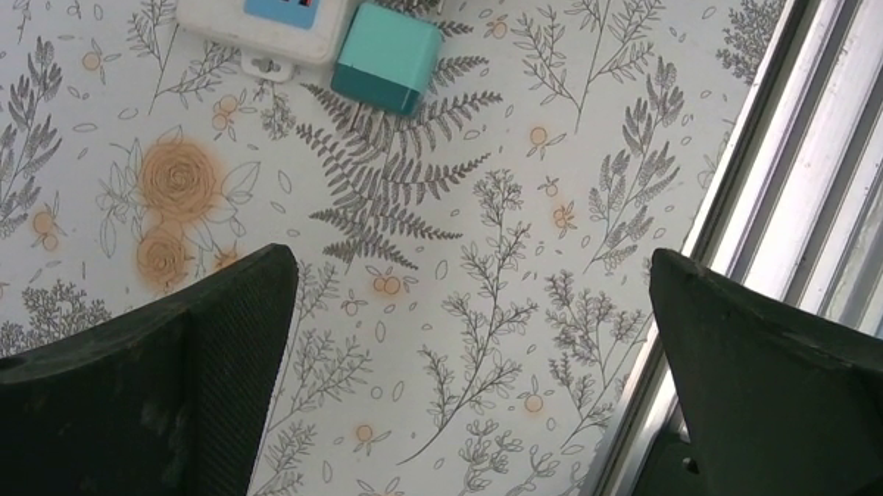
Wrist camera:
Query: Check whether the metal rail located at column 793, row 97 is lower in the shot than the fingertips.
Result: no
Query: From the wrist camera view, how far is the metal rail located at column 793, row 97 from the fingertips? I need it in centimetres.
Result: 22.0 centimetres
